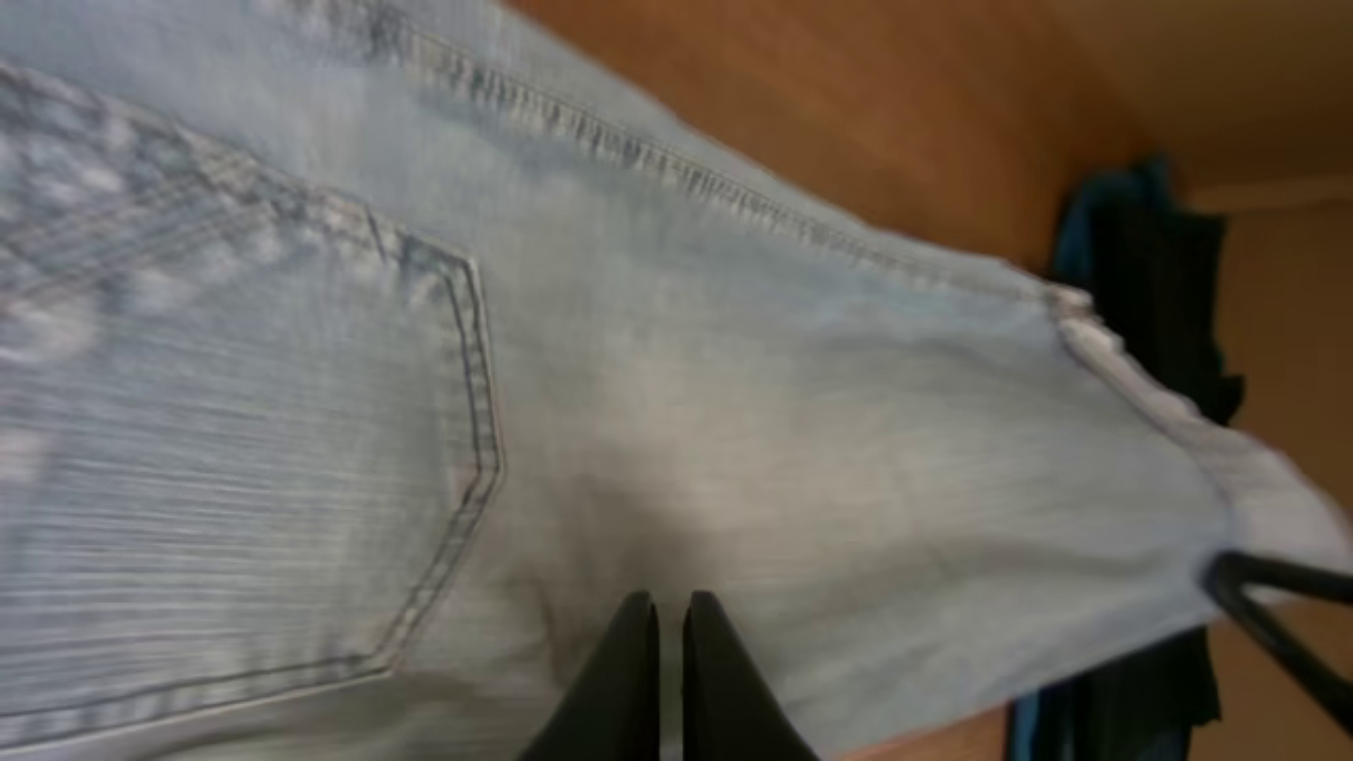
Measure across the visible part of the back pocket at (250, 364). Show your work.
Physical size ~ 13.4 cm
Endpoints: (250, 159), (250, 700)
Size in the image = 700 - 159 = 541 px
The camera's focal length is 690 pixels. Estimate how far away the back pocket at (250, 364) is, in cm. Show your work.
Depth = focal length * physical size / size in the image = 690 * 13.4 / 541 = 17.1 cm
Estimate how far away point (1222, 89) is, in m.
0.576
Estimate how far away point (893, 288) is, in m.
0.334
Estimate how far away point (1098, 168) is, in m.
0.574
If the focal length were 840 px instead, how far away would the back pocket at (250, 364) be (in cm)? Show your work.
Depth = focal length * physical size / size in the image = 840 * 13.4 / 541 = 20.8 cm
